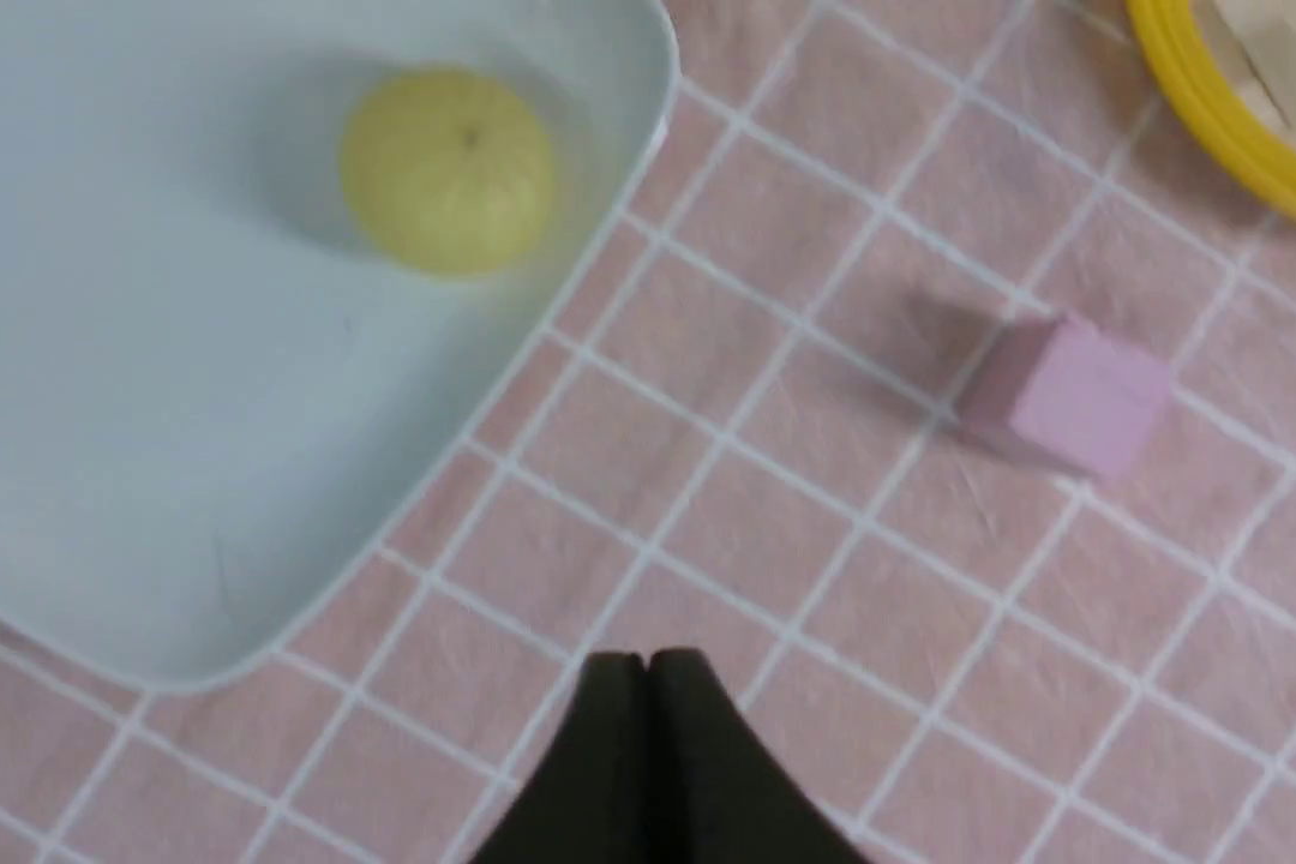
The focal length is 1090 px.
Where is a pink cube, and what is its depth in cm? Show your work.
Location: (1061, 406)
Edges: (987, 357), (1146, 440)
Size in pixels = √((1146 − 987)² + (440 − 357)²) = 179 px
Real size ≈ 4.7 cm
Distance = focal length × real size ÷ size in pixels = 1090 × 4.7 ÷ 179 = 28.6 cm
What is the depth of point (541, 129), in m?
0.29
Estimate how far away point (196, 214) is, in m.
0.31
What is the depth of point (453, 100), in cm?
26.6
